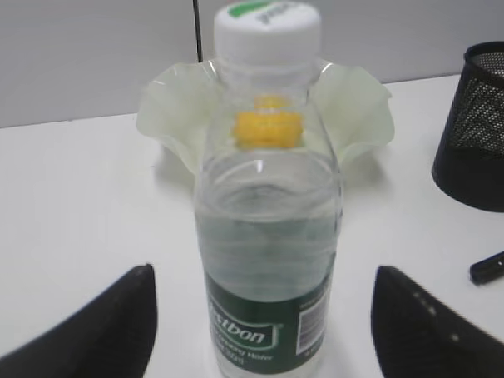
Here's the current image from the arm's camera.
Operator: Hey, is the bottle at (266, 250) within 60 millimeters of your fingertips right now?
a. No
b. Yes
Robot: b.
